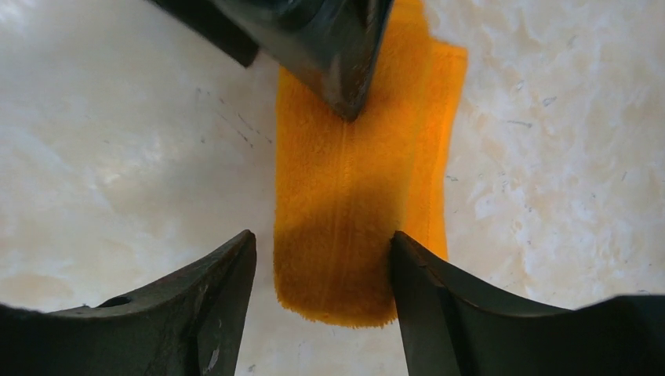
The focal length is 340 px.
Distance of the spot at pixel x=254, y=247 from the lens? Judging by eye, the spot at pixel x=254, y=247 is 14.6 cm from the camera.
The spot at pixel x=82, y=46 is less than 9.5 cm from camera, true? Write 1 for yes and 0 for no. 0
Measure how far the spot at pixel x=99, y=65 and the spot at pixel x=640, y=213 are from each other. The spot at pixel x=99, y=65 and the spot at pixel x=640, y=213 are 34.8 cm apart.
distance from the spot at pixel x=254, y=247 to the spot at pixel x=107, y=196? A straight line from the spot at pixel x=254, y=247 to the spot at pixel x=107, y=196 would be 6.7 cm long.
